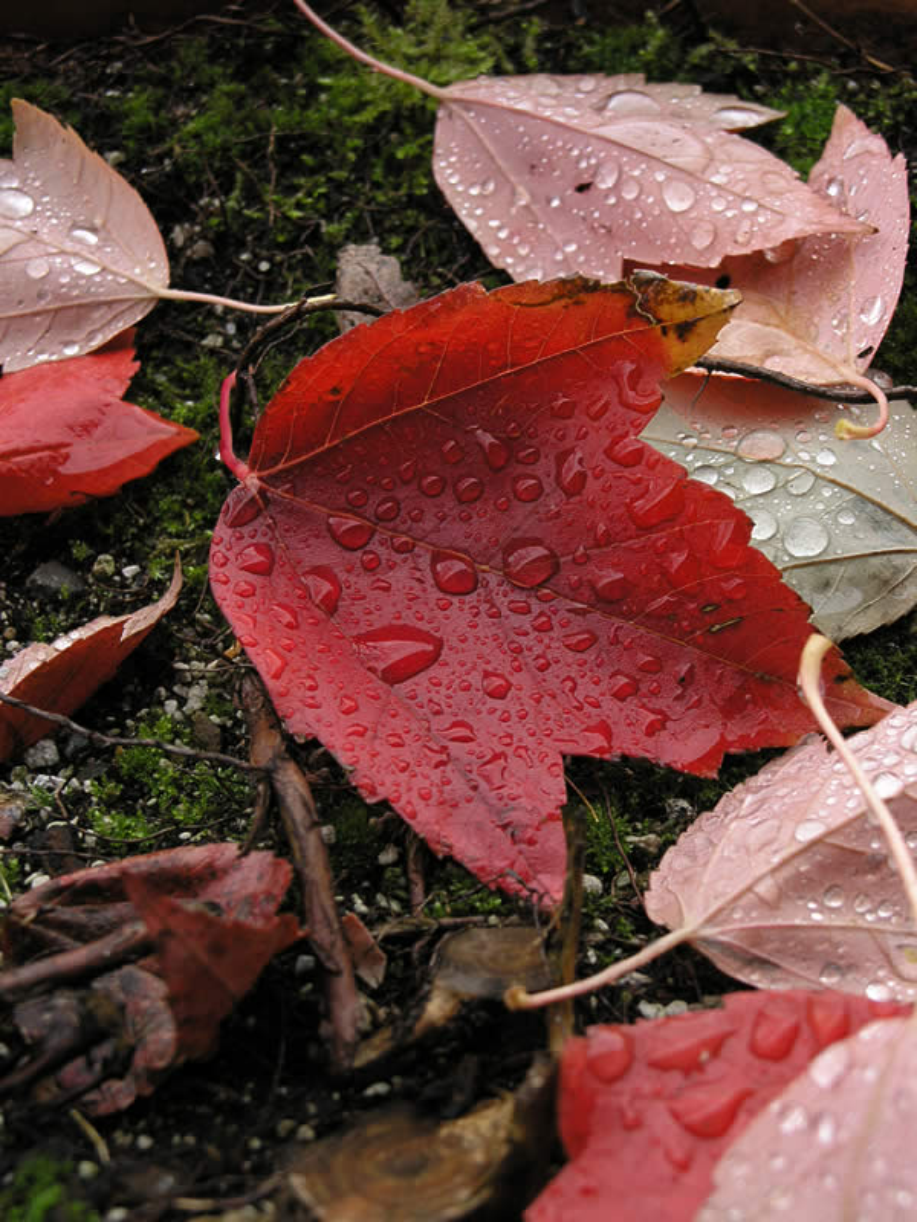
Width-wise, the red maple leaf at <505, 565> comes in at 6 centimeters.
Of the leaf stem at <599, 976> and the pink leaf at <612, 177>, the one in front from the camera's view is the leaf stem.
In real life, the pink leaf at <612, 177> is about 6 centimeters long.
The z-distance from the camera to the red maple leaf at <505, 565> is 17 centimeters.
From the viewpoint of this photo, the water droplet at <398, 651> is 16 centimeters away.
